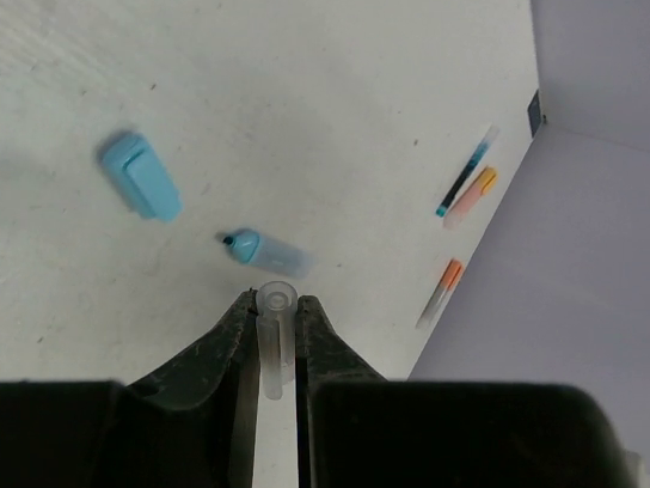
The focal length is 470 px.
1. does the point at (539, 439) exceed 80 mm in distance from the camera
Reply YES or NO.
NO
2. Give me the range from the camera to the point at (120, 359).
274 mm
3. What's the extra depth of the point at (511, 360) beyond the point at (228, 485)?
705 mm
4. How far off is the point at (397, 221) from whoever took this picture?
505 mm
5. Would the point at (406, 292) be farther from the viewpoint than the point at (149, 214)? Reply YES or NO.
YES
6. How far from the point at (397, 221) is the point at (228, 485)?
442 mm
